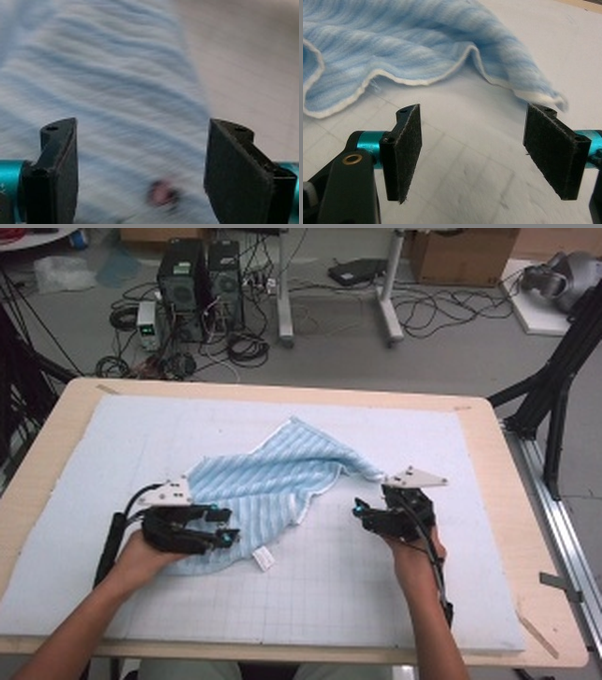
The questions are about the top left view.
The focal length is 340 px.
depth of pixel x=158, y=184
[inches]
6 in.

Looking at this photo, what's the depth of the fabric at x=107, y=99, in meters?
0.19 m.

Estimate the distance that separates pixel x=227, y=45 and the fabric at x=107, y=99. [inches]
5 in.

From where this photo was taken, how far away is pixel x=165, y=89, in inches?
8 in.

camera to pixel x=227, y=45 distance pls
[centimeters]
27 cm.

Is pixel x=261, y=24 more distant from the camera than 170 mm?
Yep.

